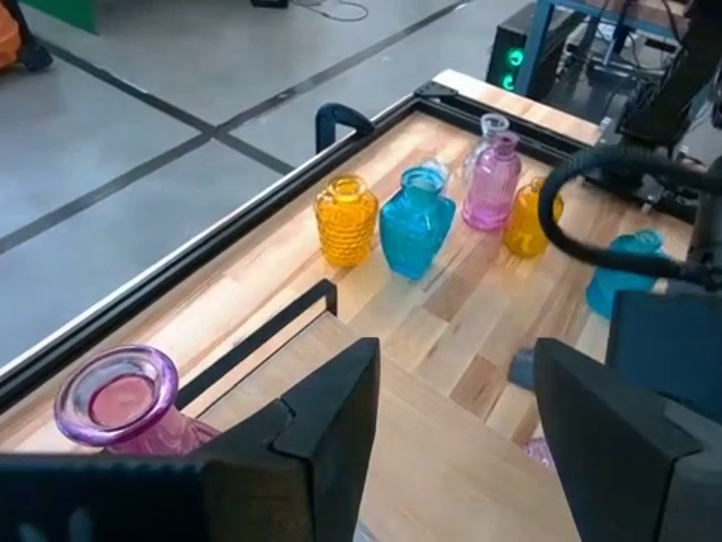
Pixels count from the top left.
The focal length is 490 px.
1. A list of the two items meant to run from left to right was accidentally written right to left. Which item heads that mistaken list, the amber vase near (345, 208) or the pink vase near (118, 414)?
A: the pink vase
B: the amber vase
B
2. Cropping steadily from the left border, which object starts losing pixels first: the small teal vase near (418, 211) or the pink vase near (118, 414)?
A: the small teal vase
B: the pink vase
B
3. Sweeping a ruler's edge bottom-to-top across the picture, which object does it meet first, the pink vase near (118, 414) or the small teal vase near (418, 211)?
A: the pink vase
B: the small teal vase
A
